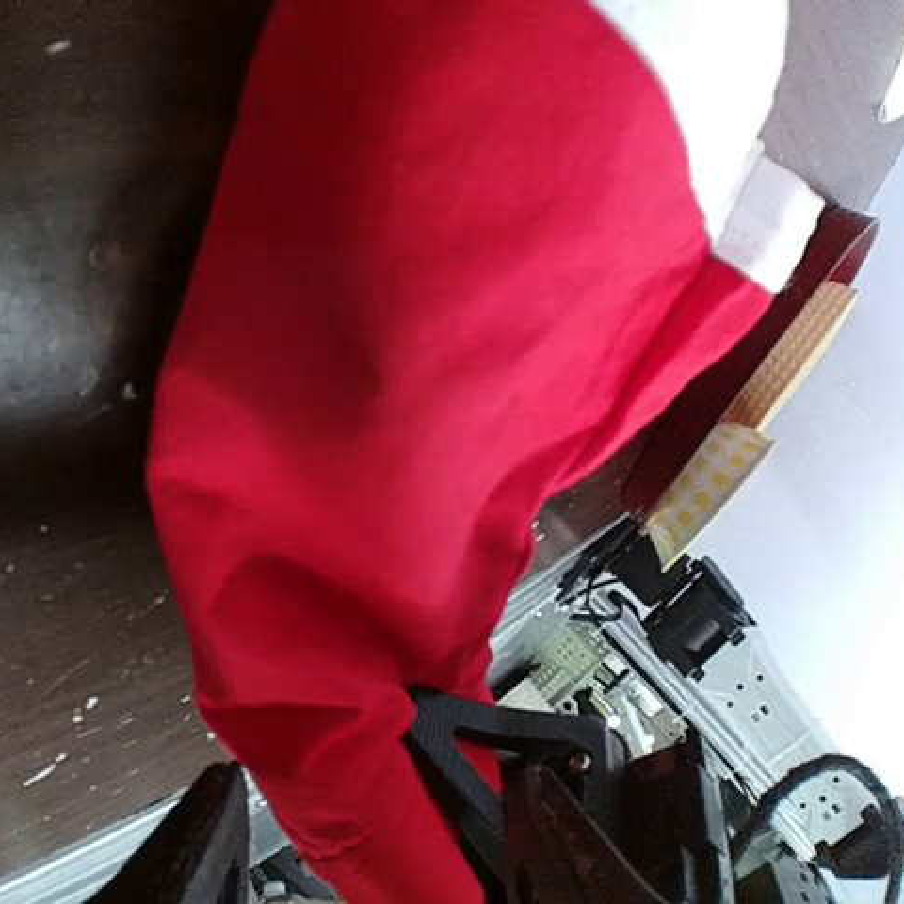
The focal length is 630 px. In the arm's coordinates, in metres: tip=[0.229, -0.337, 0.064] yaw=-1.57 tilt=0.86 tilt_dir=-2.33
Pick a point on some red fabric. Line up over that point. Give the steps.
Red fabric: pixel (456, 287)
Where the gripper would land: (312, 711)
Error right in the picture ≈ 0.036 m
Error up in the picture ≈ 0.063 m
Picture right, in the arm's axes = (cos(yaw), sin(yaw)) = (cos(-1.57), sin(-1.57)) = (0.001, -1.000)
Picture up, in the arm's axes = (-sin(yaw), cos(yaw)) = (1.000, 0.001)
Move = error right × picture right + error up × picture up = 0.036 × (0.001, -1.000) + 0.063 × (1.000, 0.001) = (0.063, -0.036) m
Target = tip + move = (0.229, -0.337) + (0.063, -0.036) = (0.292, -0.373) m
Distance to move = √(0.063² + (-0.036)²) = 0.073 m
Lined up to begin with (within 0.02 m)? 0.073 ≥ 0.02, so no
